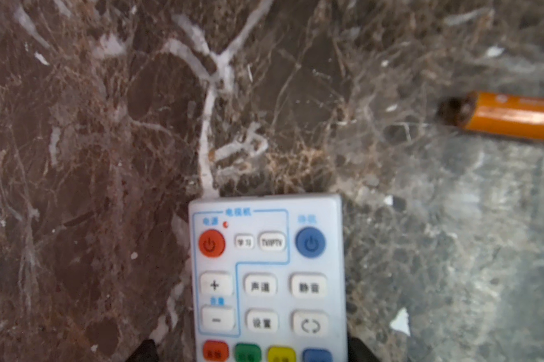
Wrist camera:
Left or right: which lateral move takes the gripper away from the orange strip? left
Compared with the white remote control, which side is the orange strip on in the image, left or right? right
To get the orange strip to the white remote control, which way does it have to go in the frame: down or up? down
